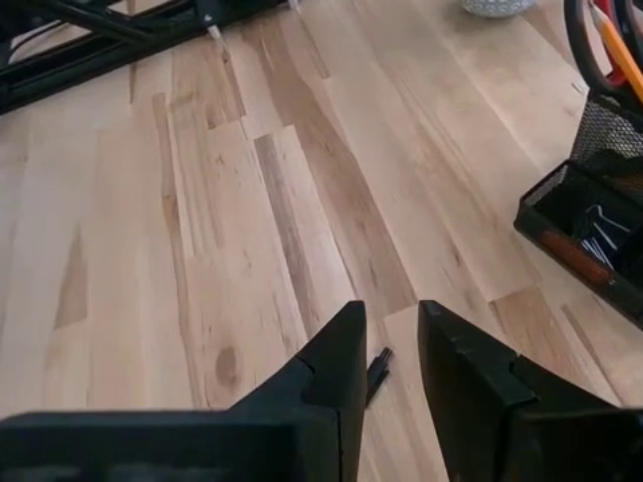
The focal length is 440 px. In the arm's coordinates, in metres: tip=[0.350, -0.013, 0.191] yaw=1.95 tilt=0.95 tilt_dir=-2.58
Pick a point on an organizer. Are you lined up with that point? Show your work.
Organizer: pixel (630, 173)
Spot straight below the gripper: (451, 437)
Error right in the picture ≈ 0.131 m
Error up in the picture ≈ 0.143 m
Picture right, in the arm's axes = (cos(yaw), sin(yaw)) = (cos(1.95), sin(1.95)) = (-0.370, 0.929)
Picture up, in the arm's axes = (-sin(yaw), cos(yaw)) = (-0.929, -0.370)
Move = error right · picture right + error up · picture up = 0.131 · (-0.370, 0.929) + 0.143 · (-0.929, -0.370) = (-0.181, 0.069) m
Goal = tip + move = (0.350, -0.013) + (-0.181, 0.069) = (0.169, 0.056) m
Length of the move = √((-0.181)² + 0.069²) = 0.194 m
Lined up (within 0.02 m)? 0.194 ≥ 0.02, so no
